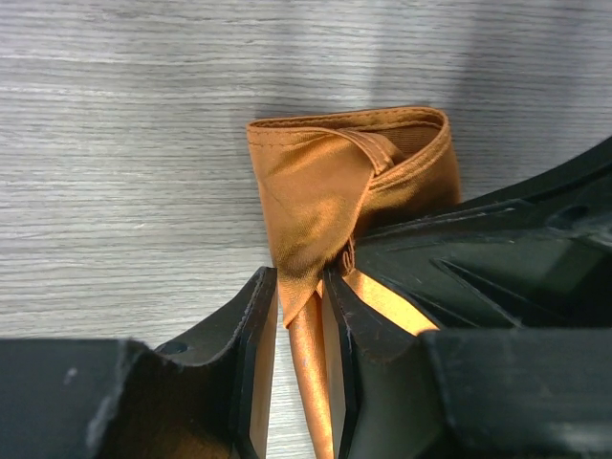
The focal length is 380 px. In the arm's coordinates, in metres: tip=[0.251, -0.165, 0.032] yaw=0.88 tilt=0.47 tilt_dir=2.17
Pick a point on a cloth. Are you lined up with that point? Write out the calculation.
Cloth: pixel (340, 174)
Going straight down, the gripper lands at: (298, 277)
Gap right in the picture ~ 0.016 m
Gap up in the picture ~ 0.040 m
Picture right, in the arm's axes = (cos(yaw), sin(yaw)) = (cos(0.88), sin(0.88)) = (0.637, 0.771)
Picture up, in the arm's axes = (-sin(yaw), cos(yaw)) = (-0.771, 0.637)
Move = gap right * picture right + gap up * picture up = 0.016 * (0.637, 0.771) + 0.040 * (-0.771, 0.637) = (-0.021, 0.038) m
Target = tip + move = (0.251, -0.165) + (-0.021, 0.038) = (0.230, -0.127) m
Length of the move = sqrt((-0.021)**2 + 0.038**2) = 0.043 m
Lined up (within 0.02 m)? 0.043 >= 0.02, so no
